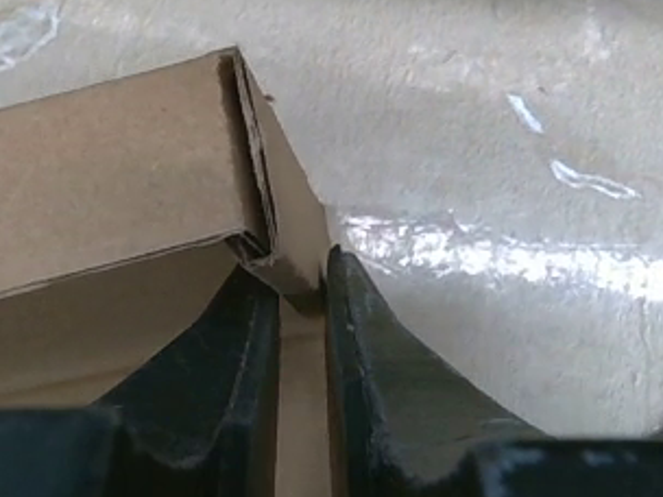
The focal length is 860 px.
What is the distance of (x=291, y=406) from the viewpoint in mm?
173

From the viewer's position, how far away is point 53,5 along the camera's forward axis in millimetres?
188

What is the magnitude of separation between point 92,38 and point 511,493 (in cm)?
17.4

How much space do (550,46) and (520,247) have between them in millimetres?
43

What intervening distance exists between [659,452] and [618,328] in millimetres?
143

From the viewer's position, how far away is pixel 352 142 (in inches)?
7.05

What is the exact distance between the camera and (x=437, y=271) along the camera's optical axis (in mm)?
175

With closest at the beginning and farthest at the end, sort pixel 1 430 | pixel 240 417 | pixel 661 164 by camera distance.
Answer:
pixel 1 430
pixel 240 417
pixel 661 164

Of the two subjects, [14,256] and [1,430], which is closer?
[1,430]

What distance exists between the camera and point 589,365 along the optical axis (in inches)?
6.73

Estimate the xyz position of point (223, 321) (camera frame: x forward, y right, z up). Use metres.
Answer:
(0.109, -0.014, -0.009)

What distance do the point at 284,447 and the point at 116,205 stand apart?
90 millimetres

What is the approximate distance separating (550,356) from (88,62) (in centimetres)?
11.6

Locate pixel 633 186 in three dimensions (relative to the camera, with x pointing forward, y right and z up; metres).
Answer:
(0.173, 0.061, 0.013)

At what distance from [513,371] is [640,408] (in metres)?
0.025

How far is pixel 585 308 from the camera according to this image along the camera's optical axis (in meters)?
0.172

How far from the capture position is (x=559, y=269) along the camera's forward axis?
0.567ft

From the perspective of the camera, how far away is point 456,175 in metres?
0.177

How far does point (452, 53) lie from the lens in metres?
0.179

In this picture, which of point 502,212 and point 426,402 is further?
point 502,212

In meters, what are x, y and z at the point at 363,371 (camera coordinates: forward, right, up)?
(0.093, 0.003, -0.013)

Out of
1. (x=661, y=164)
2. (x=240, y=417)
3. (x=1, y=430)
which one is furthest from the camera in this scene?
(x=661, y=164)

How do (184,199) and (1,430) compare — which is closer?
(1,430)
